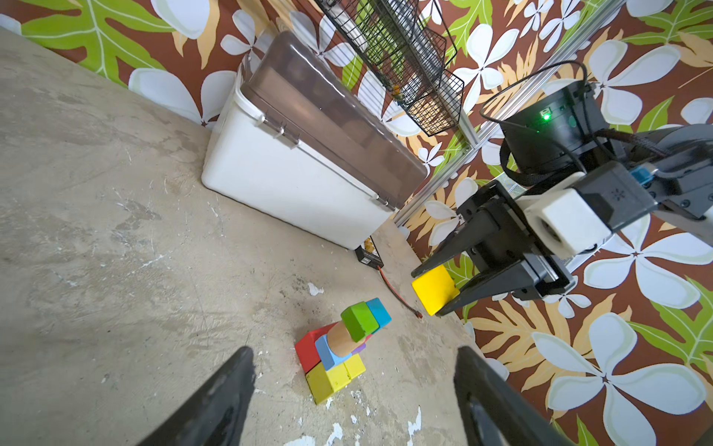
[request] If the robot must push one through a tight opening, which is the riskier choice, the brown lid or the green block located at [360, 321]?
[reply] The brown lid
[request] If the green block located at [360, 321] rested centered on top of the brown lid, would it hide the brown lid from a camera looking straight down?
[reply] No
